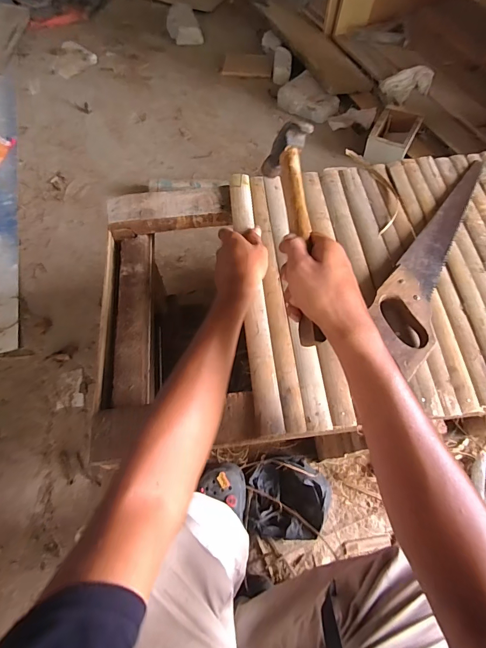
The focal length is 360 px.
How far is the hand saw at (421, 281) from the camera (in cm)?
50.1
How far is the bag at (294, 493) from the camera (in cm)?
76.0
